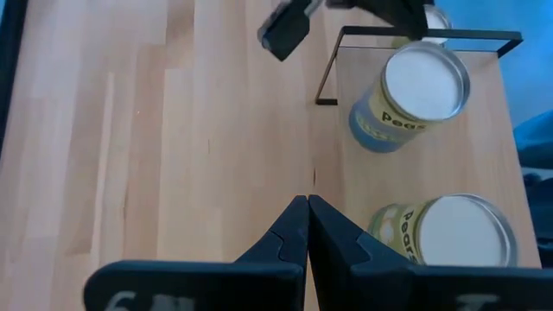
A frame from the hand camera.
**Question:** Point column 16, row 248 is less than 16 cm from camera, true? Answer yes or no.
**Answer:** no

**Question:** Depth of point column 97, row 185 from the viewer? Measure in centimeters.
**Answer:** 42.2 cm

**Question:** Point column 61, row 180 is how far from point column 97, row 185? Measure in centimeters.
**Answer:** 5.4 cm

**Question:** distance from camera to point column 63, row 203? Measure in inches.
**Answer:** 16.3 in

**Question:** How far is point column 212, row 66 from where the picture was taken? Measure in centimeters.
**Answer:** 48.0 cm

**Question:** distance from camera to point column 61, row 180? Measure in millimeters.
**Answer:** 421 mm

